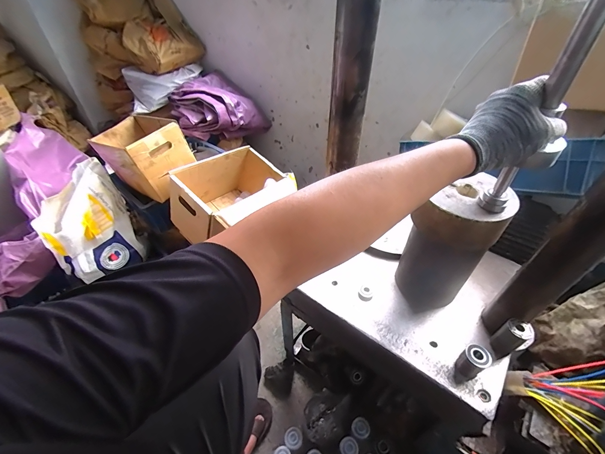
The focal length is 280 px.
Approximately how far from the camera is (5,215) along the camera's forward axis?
1.158 meters

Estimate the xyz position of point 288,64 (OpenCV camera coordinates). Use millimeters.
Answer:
(-59, -705, 1220)

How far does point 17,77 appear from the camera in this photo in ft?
4.952

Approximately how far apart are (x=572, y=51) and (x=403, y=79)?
0.716m

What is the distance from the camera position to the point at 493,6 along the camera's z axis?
0.730 meters

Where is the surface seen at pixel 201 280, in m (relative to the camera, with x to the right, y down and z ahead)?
(-0.080, 0.043, 0.223)

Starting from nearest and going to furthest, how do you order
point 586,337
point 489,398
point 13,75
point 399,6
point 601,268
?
1. point 489,398
2. point 586,337
3. point 601,268
4. point 399,6
5. point 13,75

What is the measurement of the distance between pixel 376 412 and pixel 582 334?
1.695ft

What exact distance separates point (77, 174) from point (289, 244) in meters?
0.935

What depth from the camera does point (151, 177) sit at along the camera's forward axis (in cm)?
88.0

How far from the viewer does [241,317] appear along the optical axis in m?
0.239

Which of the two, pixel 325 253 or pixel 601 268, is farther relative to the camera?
pixel 601 268

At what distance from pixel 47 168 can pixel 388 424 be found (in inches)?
58.01

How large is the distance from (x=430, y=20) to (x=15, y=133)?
1.506 metres

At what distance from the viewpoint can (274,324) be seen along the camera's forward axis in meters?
1.005

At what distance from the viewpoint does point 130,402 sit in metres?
0.185

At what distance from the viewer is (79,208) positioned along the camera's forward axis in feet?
2.706

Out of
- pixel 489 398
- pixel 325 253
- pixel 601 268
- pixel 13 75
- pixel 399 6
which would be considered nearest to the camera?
pixel 325 253

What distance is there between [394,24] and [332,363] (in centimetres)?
103.2

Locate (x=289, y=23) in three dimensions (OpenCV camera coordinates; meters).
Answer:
(-0.052, -0.786, 1.089)

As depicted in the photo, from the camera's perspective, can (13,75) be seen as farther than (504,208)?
Yes

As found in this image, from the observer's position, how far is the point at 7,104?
1060mm

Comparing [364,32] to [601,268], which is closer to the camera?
[364,32]
